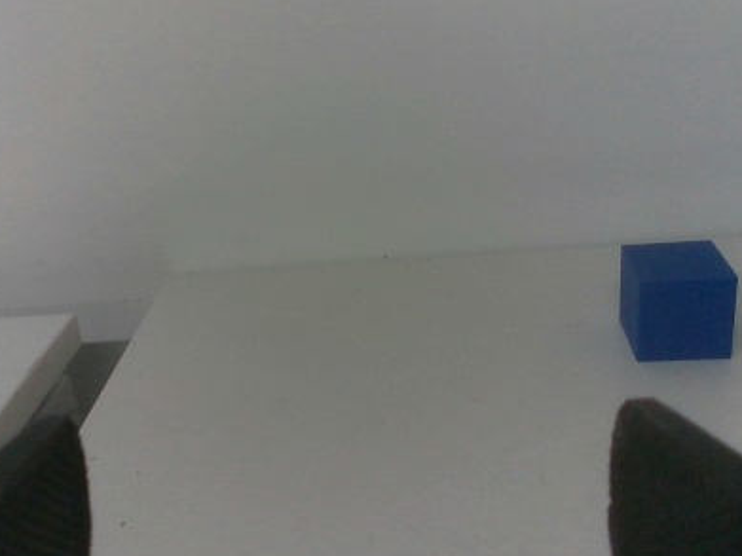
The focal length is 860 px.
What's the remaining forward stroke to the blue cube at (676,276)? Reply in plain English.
The axial distance from the jaws to the blue cube at (676,276) is 32.7 centimetres.
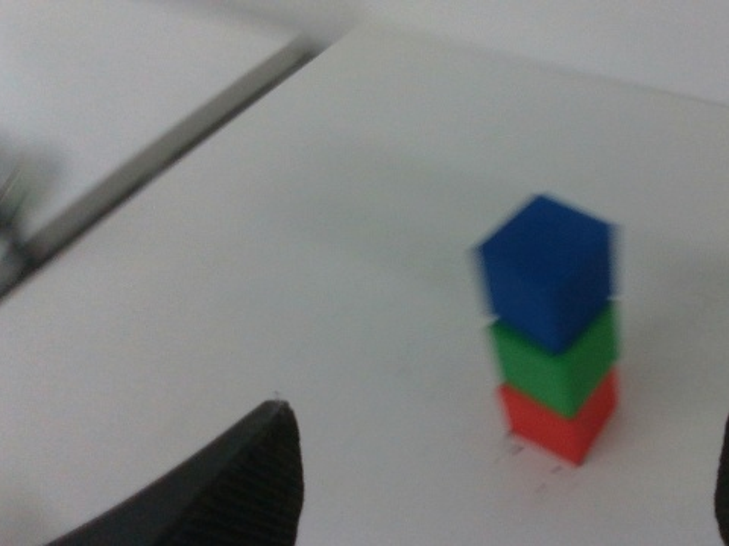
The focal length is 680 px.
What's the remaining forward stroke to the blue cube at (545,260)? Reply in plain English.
The axial distance from the jaws to the blue cube at (545,260) is 19.8 centimetres.
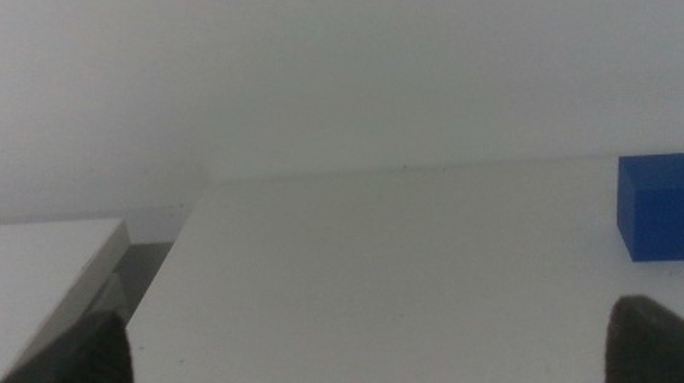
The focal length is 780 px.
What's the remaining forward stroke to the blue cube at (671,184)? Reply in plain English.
The axial distance from the jaws to the blue cube at (671,184) is 32.7 centimetres.
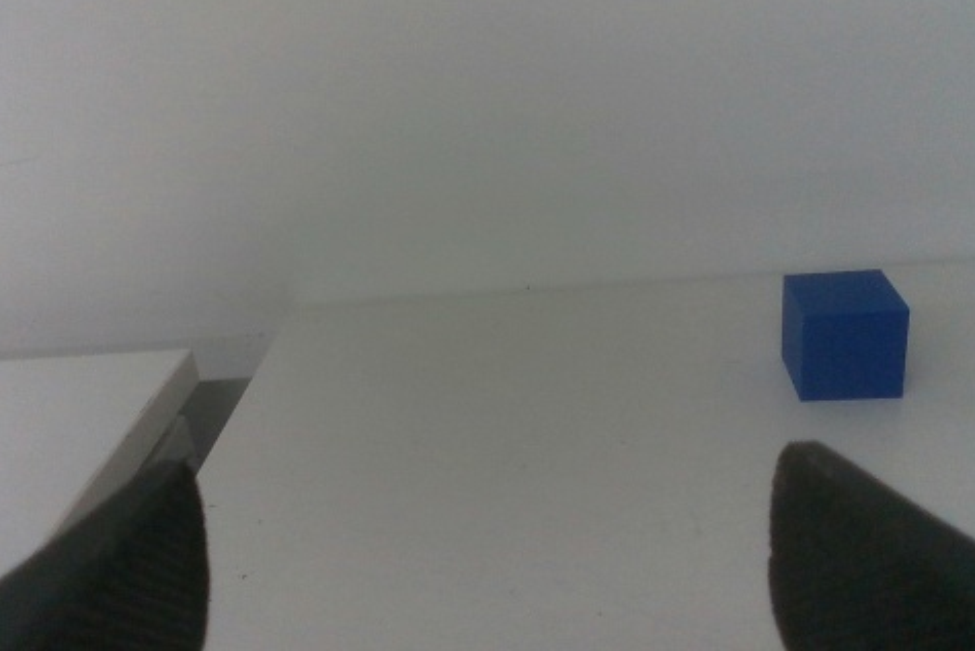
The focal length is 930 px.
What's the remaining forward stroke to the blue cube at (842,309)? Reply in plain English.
The axial distance from the jaws to the blue cube at (842,309) is 32.7 centimetres.
